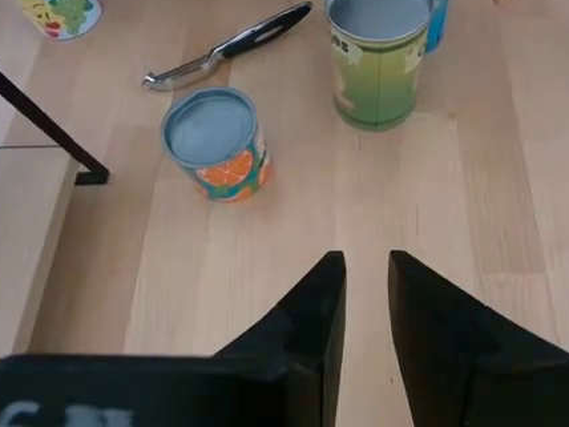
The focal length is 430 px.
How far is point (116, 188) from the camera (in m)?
0.334
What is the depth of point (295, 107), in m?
0.355
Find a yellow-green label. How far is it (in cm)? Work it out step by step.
Pixel: (375, 87)
Endpoints: (336, 78), (418, 79)
Span in the image = √((418 − 336)² + (79 − 78)²) = 82 px
Physical span ≈ 5.7 cm
Depth = focal length × physical span / span in the image = 430 × 5.7 / 82 = 29.9 cm
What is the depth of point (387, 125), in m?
0.336
